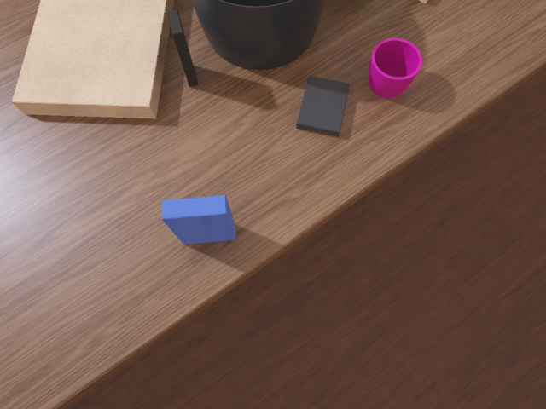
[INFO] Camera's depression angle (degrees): 71
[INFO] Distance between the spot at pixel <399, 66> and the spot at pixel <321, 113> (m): 0.11
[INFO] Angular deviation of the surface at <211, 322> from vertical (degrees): 90
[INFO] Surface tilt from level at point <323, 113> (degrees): 0
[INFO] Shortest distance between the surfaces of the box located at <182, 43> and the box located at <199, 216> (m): 0.17
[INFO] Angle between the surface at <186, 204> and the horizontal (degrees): 0
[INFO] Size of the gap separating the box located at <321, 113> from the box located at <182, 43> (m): 0.12
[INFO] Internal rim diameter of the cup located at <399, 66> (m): 0.05
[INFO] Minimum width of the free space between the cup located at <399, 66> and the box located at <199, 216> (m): 0.22
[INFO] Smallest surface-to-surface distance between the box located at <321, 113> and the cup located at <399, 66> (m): 0.02
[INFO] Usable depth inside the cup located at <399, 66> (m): 0.04
